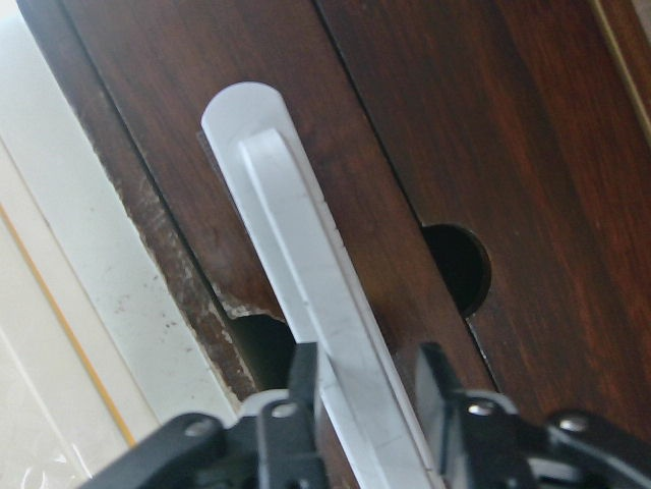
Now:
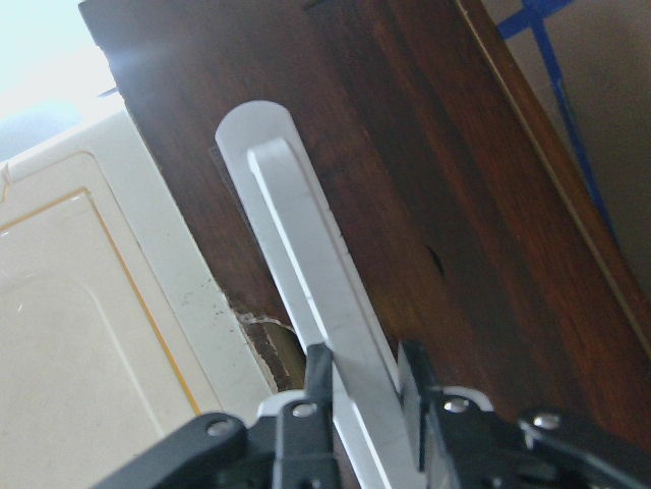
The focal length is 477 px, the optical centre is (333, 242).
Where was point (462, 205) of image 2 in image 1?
[523, 176]
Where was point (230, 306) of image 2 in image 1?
[186, 317]
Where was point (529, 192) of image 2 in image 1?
[617, 159]
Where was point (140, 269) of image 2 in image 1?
[52, 260]
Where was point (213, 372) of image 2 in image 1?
[163, 406]
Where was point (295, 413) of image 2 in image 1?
on the gripper
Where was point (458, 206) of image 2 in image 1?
[518, 177]
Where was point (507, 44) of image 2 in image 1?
out of view
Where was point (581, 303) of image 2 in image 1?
out of view
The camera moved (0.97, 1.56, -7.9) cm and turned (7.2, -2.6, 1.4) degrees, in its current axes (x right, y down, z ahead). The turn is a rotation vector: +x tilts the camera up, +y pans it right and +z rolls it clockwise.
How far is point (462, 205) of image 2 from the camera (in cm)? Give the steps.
Match in image 1: (523, 176)
Lens distortion: small
With the camera's turn undone = (523, 176) rotated by (-7.2, 2.6, -1.4) degrees = (546, 231)
Parallax in x = 546 - 462 = 84 px
Pixels from centre = 546 - 333 = 213 px
Depth = (focal length * move right - pixels from centre * move ahead) / parallax = (477 * 0.97 - 213 * (-7.9)) / 84 = (462.69 - (-1682.7)) / 84 = 2145.39 / 84 = 25.5 cm
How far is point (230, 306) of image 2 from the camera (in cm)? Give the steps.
Match in image 1: (186, 317)
Lens distortion: small
With the camera's turn undone = (186, 317) rotated by (-7.2, 2.6, -1.4) degrees = (208, 382)
Parallax in y = 382 - 306 = 76 px
Pixels from centre = 382 - 242 = 140 px
Depth = (focal length * move down - pixels from centre * move ahead) / parallax = (477 * 1.56 - 140 * (-7.9)) / 76 = (744.12 - (-1106)) / 76 = 1850.12 / 76 = 24.3 cm
